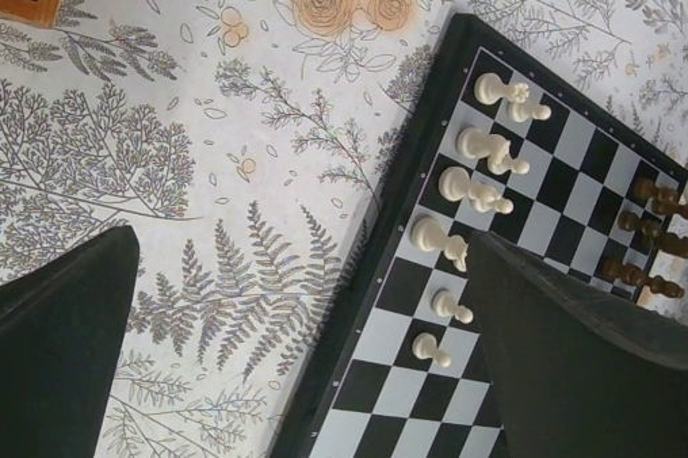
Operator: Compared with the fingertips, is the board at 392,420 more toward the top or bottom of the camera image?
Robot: The board at 392,420 is nearer the bottom of the camera image than the fingertips.
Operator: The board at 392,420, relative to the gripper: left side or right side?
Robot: Going by the photo, right.
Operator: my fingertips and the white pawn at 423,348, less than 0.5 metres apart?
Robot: yes
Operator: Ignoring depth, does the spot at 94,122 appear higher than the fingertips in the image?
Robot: Yes.
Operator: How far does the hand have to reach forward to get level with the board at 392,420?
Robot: Approximately 2.9 centimetres.
